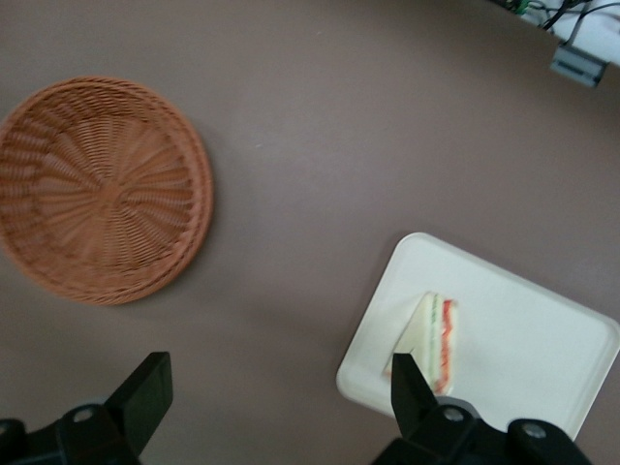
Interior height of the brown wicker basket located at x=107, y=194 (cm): 4
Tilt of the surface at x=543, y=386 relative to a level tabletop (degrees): 0
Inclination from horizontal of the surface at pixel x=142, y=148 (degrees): 1
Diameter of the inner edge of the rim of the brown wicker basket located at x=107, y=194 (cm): 27
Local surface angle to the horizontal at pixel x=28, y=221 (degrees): 53
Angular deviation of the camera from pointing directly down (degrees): 3
